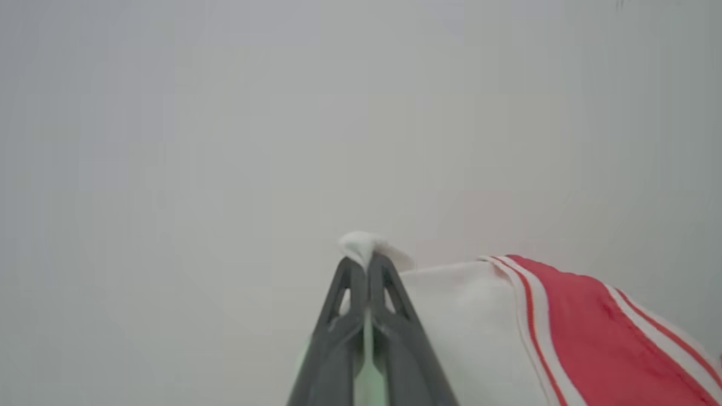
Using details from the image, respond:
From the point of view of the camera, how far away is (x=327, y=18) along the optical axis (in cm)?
31.1

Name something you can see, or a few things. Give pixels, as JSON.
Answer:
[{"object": "garment", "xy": [647, 400]}]

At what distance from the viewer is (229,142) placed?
30.3cm

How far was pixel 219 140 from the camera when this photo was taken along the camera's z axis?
0.30m

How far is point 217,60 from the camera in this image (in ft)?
0.99
